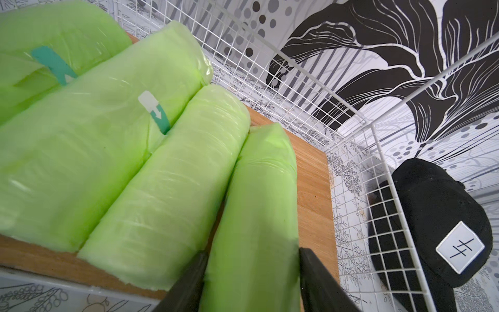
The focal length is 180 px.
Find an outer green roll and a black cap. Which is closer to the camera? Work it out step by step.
Outer green roll: at (151, 232), depth ~ 7.8 cm
Black cap: at (447, 220), depth ~ 22.9 cm
Compare the depths: 7.8 < 22.9
Closer to the camera: outer green roll
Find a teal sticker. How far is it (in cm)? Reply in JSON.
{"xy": [61, 68], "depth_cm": 9.3}
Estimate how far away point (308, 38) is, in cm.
25.8
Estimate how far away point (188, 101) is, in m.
0.13
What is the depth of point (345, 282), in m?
0.19
